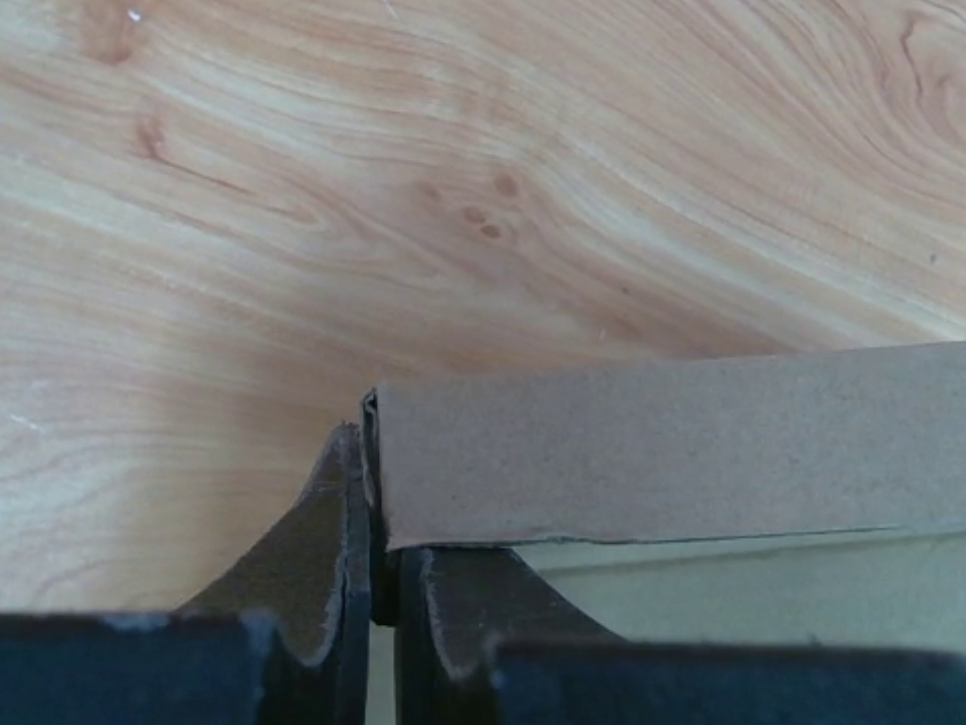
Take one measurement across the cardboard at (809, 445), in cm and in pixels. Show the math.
Physical size: about 2.0 cm
Opposite edges: (803, 357), (815, 531)
Apparent size = sqrt((815 - 803)^2 + (531 - 357)^2) = 174 px
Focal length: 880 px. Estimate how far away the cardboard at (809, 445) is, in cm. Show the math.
Depth = focal length * physical size / apparent size = 880 * 2.0 / 174 = 10.1 cm
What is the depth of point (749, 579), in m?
0.179
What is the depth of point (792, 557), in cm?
18.0
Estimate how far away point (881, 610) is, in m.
0.177
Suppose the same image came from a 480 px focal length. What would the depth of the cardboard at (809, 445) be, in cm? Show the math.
Depth = focal length * physical size / apparent size = 480 * 2.0 / 174 = 5.5 cm
